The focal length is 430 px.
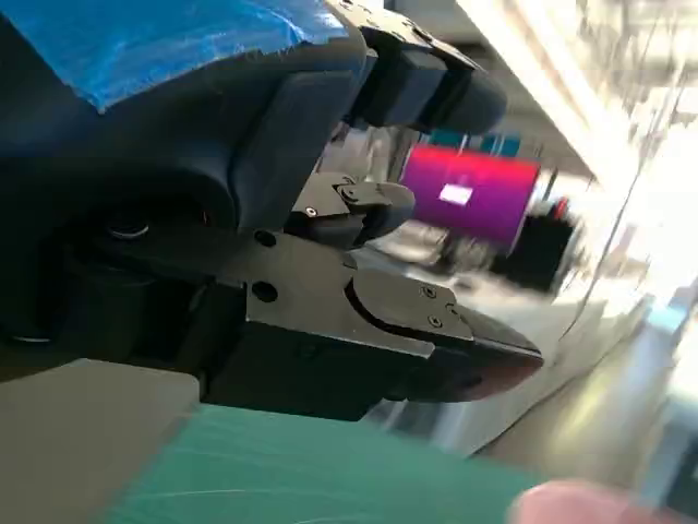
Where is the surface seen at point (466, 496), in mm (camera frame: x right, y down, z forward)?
(119, 231, 424)

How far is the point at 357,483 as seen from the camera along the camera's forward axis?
39.5cm

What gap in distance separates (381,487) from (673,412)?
3.011ft

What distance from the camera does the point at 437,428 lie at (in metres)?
1.409

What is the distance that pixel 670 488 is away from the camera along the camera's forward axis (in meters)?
0.979

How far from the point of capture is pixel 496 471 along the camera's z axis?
489mm

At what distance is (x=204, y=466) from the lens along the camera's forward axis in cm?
35.4

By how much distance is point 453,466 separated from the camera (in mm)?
470

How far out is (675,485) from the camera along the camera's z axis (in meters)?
0.973

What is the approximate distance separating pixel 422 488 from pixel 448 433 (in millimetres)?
1060

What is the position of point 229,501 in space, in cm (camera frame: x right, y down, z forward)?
(-9.0, 18.2, 32.6)

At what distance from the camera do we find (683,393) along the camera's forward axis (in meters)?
0.950

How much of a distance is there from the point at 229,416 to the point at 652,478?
107.9cm

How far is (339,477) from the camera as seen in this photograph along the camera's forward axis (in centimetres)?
39.5

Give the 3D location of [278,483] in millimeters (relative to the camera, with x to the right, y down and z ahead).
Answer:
(-59, 187, 364)
